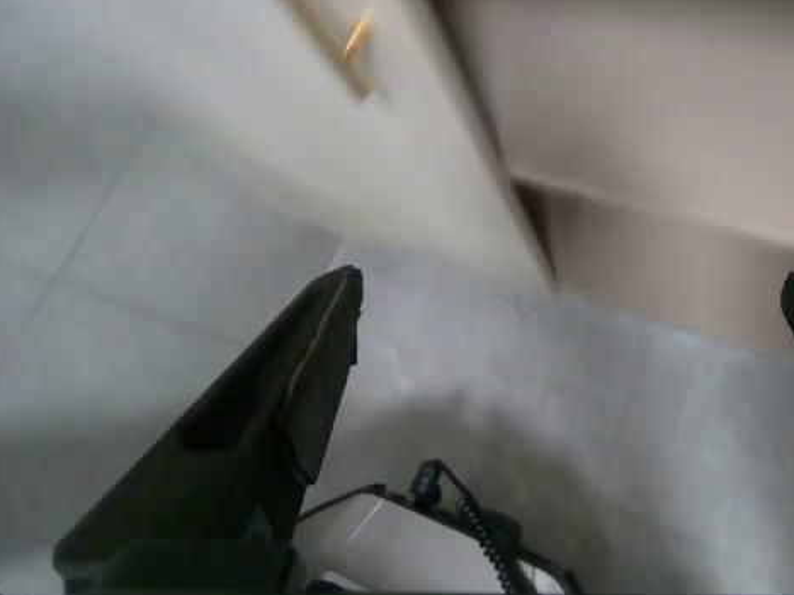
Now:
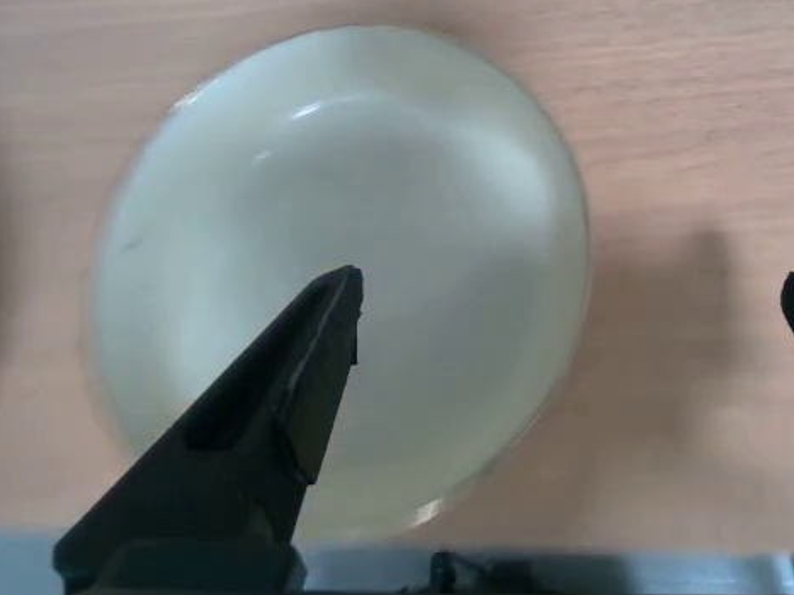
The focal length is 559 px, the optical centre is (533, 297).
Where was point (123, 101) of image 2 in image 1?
out of view
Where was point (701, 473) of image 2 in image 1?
out of view
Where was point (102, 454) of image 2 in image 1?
out of view
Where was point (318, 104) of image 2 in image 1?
out of view
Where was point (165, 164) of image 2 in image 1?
out of view
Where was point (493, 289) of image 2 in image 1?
out of view
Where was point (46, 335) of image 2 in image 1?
out of view
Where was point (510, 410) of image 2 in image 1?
out of view
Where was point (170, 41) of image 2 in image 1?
out of view
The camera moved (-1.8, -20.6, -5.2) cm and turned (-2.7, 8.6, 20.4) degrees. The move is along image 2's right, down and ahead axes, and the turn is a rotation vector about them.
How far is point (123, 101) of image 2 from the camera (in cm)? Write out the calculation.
In image 1: out of view, so can't triangulate
Depth by eye ≈ 21.1 cm
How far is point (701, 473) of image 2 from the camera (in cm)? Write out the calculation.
In image 1: out of view, so can't triangulate
Depth by eye ≈ 14.2 cm
